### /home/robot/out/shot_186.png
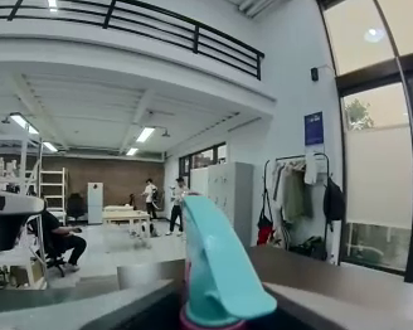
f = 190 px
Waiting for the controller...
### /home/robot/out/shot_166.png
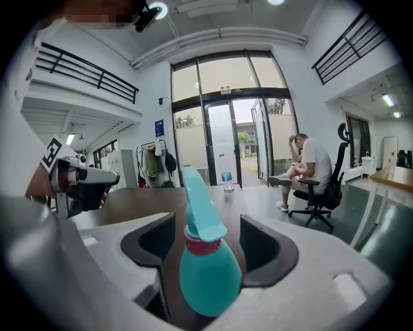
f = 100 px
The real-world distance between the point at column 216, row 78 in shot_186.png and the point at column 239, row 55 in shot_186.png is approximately 3.4 feet.
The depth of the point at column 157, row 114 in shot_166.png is 7.8 feet.
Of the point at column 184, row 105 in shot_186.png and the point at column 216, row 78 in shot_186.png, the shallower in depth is the point at column 216, row 78 in shot_186.png.
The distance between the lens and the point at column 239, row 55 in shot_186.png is 10.2 feet.
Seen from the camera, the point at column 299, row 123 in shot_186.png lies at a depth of 8.5 feet.
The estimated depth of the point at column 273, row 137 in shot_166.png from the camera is 7.2 feet.
